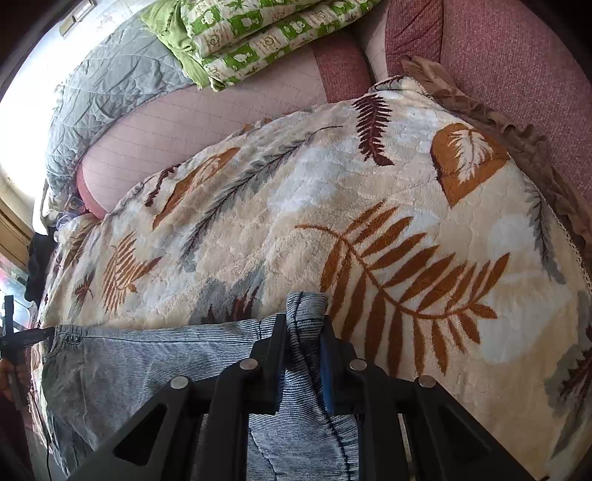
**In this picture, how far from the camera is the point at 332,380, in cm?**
The z-distance from the camera to the point at 332,380 is 7.0 cm.

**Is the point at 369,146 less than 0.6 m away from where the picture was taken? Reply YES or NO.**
YES

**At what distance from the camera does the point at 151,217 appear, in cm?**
The point at 151,217 is at a depth of 30.9 cm.

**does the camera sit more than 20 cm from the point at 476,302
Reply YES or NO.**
NO

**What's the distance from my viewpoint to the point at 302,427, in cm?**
The estimated depth of the point at 302,427 from the camera is 9.3 cm.

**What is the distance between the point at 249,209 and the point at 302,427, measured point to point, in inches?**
The point at 249,209 and the point at 302,427 sit about 8.2 in from each other.

